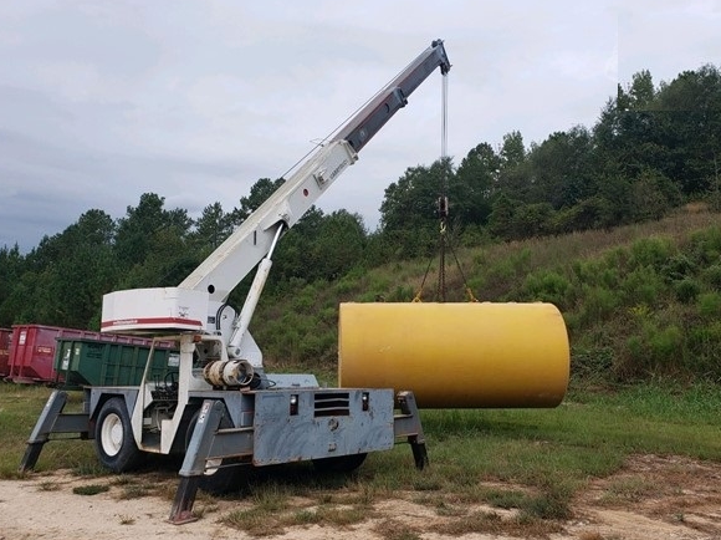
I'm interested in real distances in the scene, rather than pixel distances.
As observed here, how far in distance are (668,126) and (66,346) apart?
117 ft

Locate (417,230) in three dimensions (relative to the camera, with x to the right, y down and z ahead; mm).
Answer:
(3155, -2183, 40071)

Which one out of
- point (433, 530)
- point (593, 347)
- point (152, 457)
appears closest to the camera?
point (433, 530)

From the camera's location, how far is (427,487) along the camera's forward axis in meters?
7.32

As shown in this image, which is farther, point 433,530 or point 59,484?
point 59,484

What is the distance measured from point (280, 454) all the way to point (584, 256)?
19012 millimetres

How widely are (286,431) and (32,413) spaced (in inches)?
381

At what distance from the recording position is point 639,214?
107 feet

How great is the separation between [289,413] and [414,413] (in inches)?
77.9

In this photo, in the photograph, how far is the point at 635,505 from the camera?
22.0 feet

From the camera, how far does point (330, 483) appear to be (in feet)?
26.2

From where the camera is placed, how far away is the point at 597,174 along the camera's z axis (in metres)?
42.0

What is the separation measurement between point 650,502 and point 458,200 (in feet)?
140

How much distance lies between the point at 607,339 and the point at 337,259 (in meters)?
20.2

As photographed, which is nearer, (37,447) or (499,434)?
(37,447)

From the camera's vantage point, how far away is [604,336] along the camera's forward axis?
18383 millimetres

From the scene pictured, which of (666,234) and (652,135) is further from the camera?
(652,135)

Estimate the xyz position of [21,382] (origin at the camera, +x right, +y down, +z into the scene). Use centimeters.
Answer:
(-975, 324, 2079)

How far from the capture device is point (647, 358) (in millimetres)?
16814

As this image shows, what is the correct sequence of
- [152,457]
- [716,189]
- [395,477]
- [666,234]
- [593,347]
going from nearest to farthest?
1. [395,477]
2. [152,457]
3. [593,347]
4. [666,234]
5. [716,189]

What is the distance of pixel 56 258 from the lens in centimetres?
7521

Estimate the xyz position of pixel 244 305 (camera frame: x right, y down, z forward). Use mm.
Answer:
(-1435, 438, 8897)

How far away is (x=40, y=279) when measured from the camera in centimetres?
5187
